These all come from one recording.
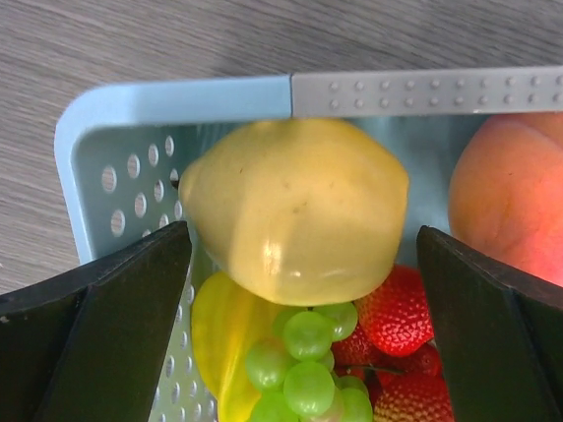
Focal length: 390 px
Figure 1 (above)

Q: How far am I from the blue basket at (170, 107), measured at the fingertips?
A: 7.2 cm.
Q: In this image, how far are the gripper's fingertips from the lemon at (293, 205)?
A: 3.2 cm.
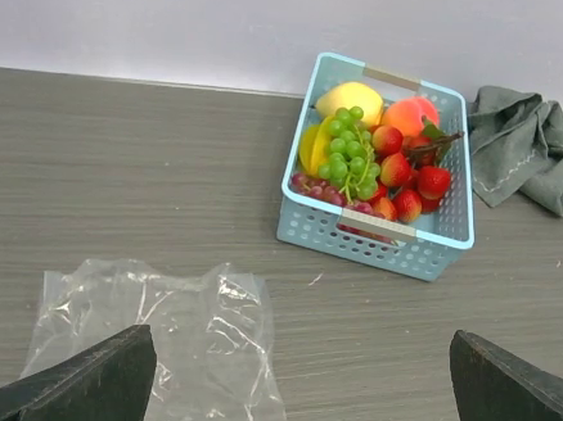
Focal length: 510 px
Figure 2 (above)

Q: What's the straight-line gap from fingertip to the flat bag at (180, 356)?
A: 32.9 cm.
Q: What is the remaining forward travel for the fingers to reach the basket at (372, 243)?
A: 29.3 cm.
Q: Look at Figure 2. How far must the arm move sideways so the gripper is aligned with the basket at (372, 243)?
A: Right by 7.0 cm.
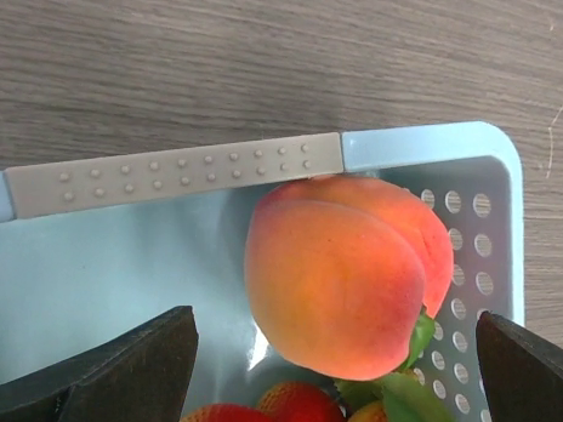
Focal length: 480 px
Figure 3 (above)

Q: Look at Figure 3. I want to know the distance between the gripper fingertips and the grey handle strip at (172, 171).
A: 6.6 cm.
